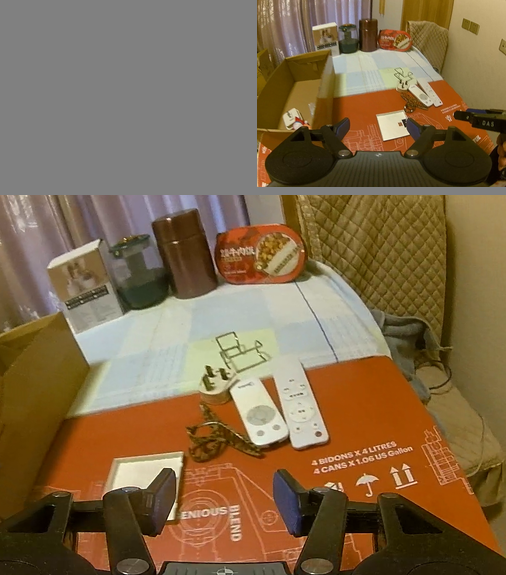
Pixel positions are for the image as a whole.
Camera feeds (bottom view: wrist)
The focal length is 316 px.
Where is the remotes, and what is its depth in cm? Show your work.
Pixel: (261, 411)
Edge pixels: (240, 419), (274, 404)
Span in the image = √((274 − 240)² + (419 − 404)²) = 37 px
Actual span ≈ 4.2 cm
Depth = focal length × actual span ÷ span in the image = 316 × 4.2 ÷ 37 = 35.9 cm
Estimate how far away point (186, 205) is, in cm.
128.9
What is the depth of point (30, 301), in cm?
156.2
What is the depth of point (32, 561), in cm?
5.2
